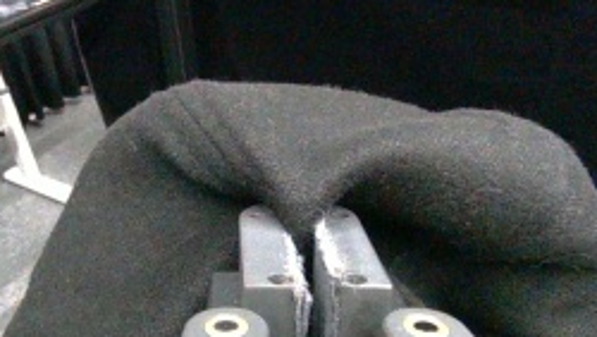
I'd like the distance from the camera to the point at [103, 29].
162.3 cm

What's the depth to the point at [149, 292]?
11.1 cm

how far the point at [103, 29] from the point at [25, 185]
66.3 cm

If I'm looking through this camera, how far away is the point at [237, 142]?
10.8 cm

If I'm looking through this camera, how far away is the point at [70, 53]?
229.4 cm

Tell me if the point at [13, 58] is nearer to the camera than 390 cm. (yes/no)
Yes

